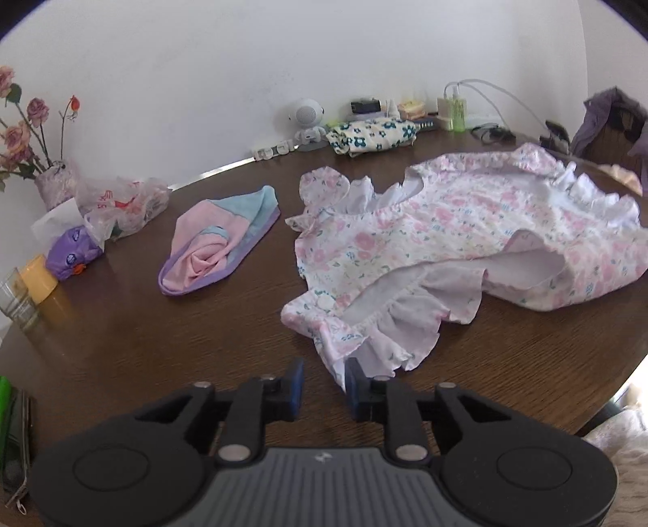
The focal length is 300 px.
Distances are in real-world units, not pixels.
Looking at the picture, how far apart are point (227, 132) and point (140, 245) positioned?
0.38 meters

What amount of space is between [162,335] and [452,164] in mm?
464

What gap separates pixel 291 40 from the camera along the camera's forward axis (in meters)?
0.54

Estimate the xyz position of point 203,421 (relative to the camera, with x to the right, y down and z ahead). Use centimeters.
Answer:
(-3.5, 3.7, 7.6)

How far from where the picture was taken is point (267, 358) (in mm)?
234

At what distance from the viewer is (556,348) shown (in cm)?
18.0

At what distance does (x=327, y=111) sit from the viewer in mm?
686

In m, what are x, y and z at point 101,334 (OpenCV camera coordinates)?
(-0.280, 0.053, 0.301)

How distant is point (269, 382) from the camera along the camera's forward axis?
9.9cm

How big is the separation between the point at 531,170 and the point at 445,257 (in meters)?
0.29

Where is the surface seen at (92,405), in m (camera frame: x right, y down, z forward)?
(-0.234, 0.114, 0.220)

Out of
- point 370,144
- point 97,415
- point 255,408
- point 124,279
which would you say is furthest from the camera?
point 370,144

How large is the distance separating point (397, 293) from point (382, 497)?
0.617ft

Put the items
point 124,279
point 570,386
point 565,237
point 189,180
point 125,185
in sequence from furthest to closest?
point 189,180
point 125,185
point 124,279
point 565,237
point 570,386

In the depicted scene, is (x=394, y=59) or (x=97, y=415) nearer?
(x=97, y=415)

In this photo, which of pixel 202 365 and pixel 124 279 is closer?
pixel 202 365

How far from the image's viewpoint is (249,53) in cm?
54.2

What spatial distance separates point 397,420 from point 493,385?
144 mm

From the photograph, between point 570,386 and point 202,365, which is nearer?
point 570,386

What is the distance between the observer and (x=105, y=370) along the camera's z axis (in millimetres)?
253

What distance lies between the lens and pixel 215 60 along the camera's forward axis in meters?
0.53

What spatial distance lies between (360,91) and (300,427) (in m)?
0.80

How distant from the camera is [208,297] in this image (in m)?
0.31
